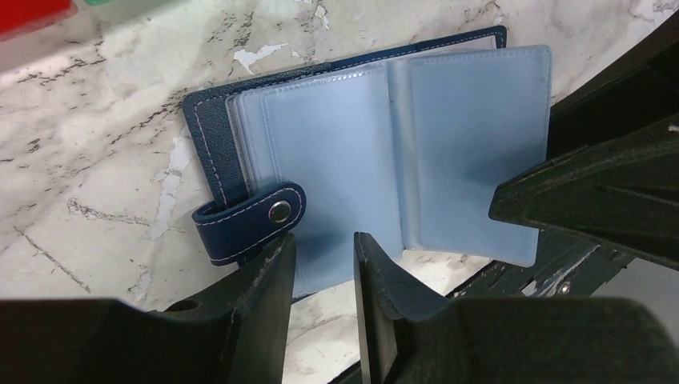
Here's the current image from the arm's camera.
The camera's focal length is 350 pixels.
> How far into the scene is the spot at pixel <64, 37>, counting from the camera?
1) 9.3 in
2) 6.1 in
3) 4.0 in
3
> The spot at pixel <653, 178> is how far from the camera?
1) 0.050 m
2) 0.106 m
2
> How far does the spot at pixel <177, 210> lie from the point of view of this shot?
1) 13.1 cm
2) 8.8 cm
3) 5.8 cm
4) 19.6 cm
1
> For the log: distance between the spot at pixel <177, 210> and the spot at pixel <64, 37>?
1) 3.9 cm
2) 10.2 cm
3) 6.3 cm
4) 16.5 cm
3
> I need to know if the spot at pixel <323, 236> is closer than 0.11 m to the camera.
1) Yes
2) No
2
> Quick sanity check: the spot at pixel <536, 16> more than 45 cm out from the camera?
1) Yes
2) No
2
